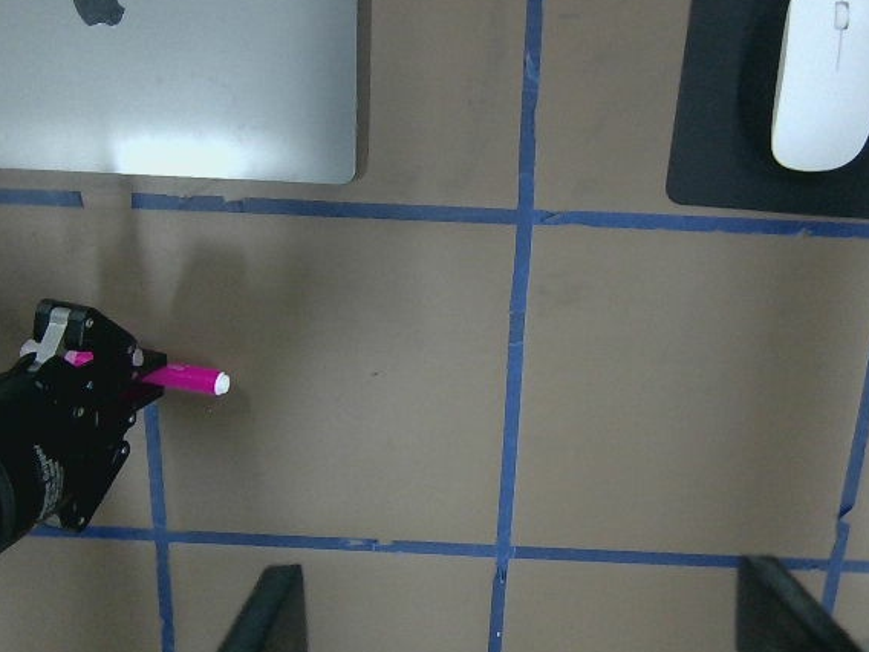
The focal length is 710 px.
* **sideways alignment to the mouse (inches):** right 7.7
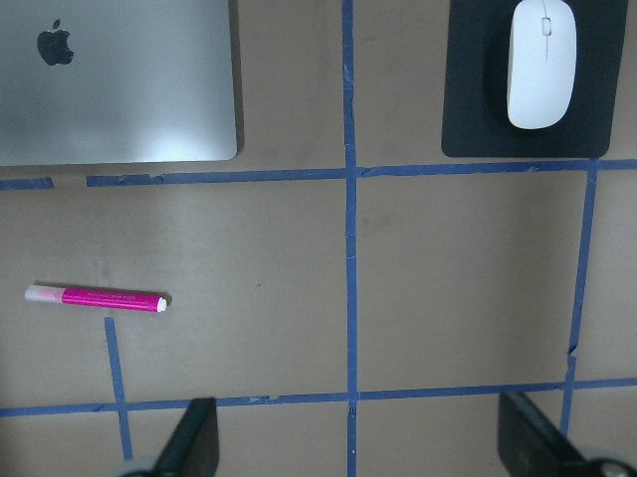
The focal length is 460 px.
* **sideways alignment to the mouse (inches):** right 7.1
